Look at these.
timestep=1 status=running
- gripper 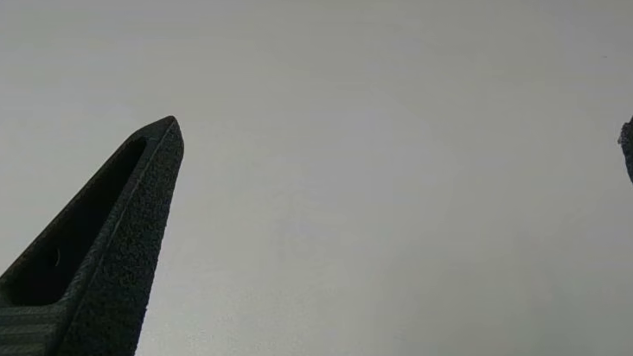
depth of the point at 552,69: ~346 millimetres.
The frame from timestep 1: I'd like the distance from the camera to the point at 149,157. ~104 millimetres.
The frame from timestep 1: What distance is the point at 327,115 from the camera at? ~318 millimetres.
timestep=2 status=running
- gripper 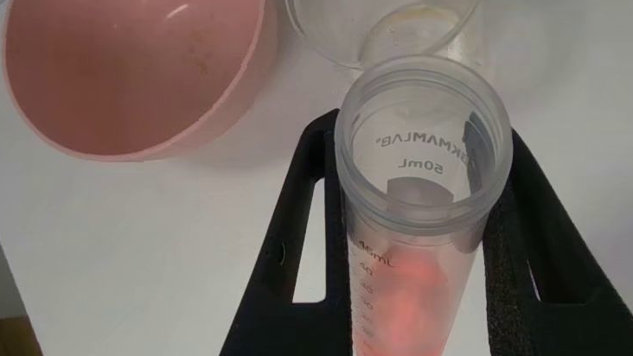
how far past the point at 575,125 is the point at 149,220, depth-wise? ~73 millimetres.
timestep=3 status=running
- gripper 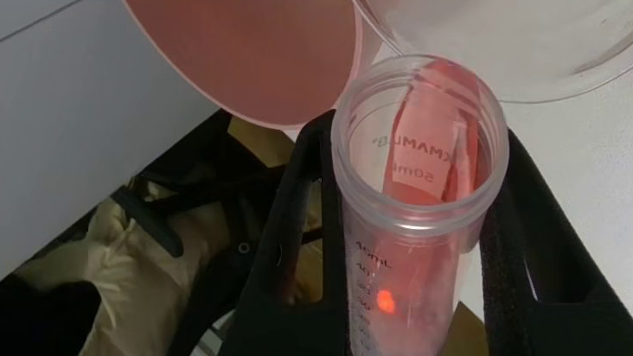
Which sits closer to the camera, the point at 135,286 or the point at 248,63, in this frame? The point at 248,63.
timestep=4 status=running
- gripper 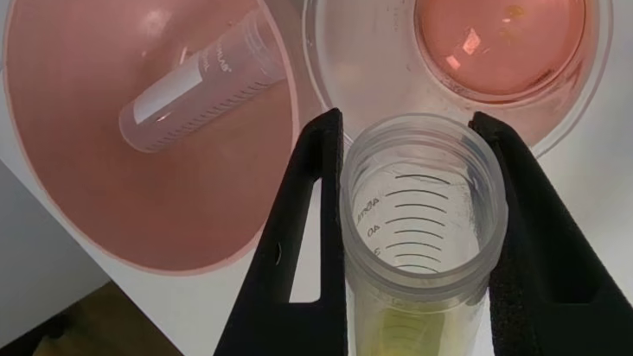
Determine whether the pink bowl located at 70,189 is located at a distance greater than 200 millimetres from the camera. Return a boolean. True
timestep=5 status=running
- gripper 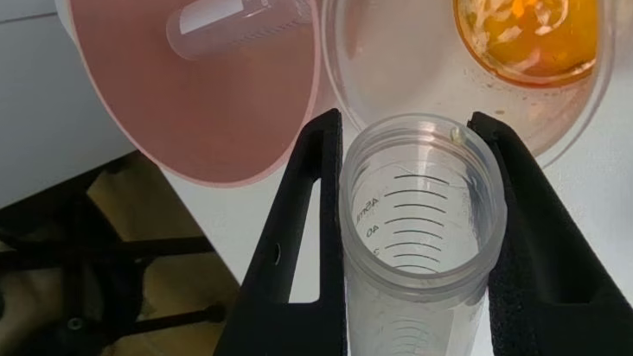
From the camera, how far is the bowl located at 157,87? ~304 millimetres.
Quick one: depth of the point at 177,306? ~1713 millimetres.
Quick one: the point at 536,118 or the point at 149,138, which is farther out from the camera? The point at 149,138.
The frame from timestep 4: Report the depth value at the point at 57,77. ~274 millimetres.
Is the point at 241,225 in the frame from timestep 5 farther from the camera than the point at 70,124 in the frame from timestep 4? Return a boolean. True
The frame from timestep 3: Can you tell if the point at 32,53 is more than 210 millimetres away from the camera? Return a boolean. True
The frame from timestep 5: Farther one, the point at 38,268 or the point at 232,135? The point at 38,268.
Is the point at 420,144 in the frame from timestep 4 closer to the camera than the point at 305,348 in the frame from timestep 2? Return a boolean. False
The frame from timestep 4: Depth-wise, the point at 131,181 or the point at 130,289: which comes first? The point at 131,181.
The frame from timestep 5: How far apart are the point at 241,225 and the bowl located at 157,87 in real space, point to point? ~125 millimetres.
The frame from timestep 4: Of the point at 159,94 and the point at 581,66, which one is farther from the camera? The point at 159,94.
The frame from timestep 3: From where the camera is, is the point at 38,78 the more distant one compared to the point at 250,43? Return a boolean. True
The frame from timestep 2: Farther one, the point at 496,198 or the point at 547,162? The point at 547,162.
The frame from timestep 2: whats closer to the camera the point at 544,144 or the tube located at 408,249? The tube located at 408,249.
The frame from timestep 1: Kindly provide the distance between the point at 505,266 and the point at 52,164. ~231 millimetres.
